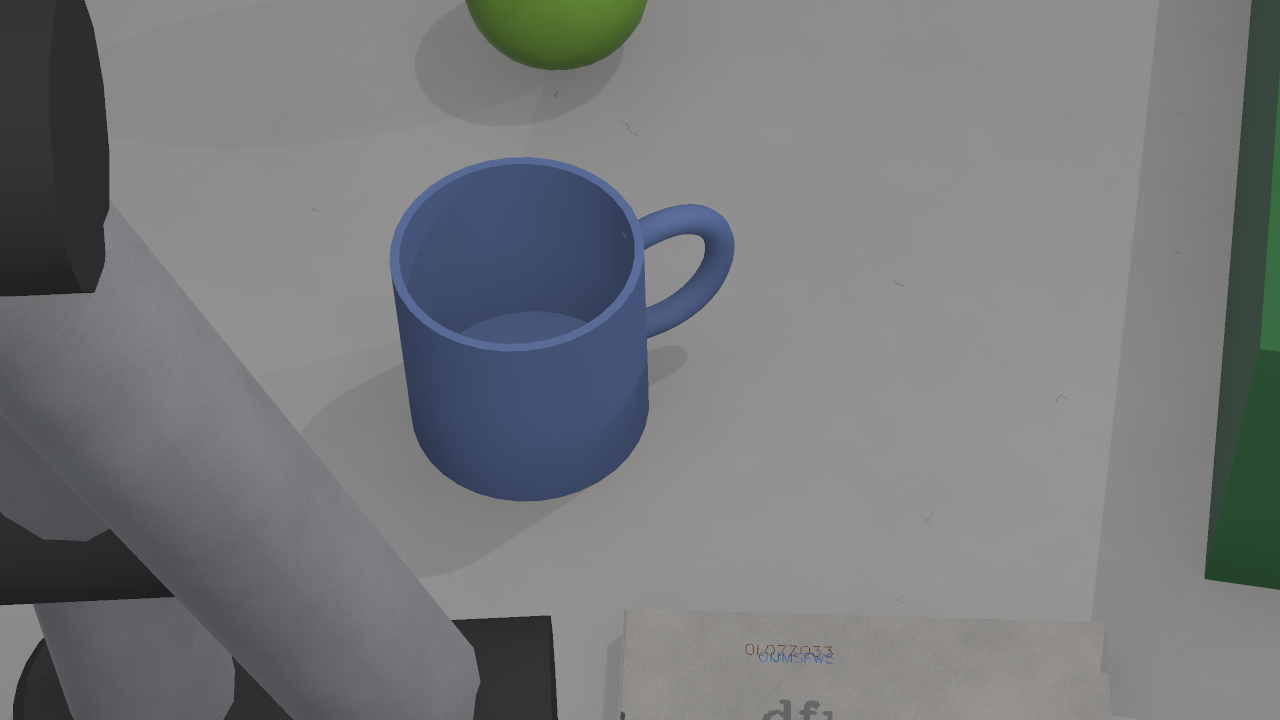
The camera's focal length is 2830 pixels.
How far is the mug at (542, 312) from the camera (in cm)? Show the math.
Physical span ≈ 11.3 cm
Edge pixels: (486, 495), (586, 171)
Span in pixels = √((586 − 486)² + (495 − 171)²) = 339 px
Distance = focal length × physical span ÷ span in pixels = 2830 × 11.3 ÷ 339 = 94.3 cm
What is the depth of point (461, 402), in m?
0.91
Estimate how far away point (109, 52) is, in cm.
107.4
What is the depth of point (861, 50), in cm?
106.6
